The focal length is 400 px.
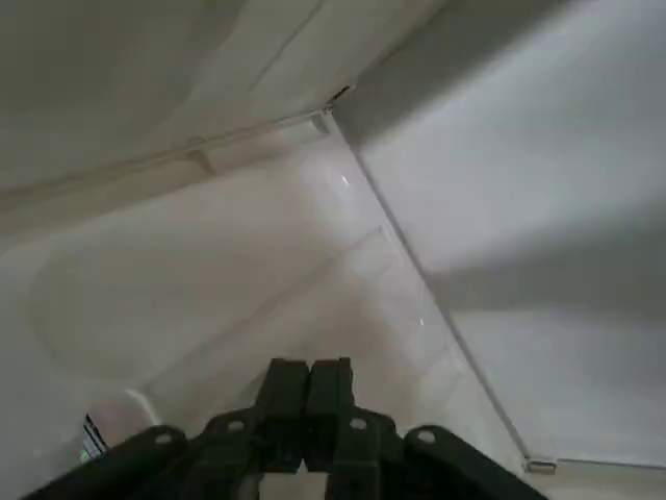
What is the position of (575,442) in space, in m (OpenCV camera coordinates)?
(0.141, 0.110, 0.234)

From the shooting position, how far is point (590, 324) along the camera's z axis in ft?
0.650

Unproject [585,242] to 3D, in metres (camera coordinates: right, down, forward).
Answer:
(0.113, -0.006, 0.182)

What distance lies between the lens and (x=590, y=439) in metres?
0.228

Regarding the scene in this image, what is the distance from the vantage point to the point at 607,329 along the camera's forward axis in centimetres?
19.4

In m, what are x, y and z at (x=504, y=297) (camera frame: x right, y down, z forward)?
(0.093, 0.024, 0.221)

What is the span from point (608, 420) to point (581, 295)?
78mm

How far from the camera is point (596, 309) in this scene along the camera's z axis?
19.3 cm

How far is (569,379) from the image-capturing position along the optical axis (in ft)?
0.719

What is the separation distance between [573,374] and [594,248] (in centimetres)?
7.7

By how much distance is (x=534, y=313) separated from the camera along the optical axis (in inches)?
8.43

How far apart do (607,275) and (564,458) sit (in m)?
0.132

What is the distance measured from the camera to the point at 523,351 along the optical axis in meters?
0.229

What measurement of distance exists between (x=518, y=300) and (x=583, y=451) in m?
0.104

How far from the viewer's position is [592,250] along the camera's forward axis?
0.596 feet

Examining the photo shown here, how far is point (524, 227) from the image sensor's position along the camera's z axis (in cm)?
19.6
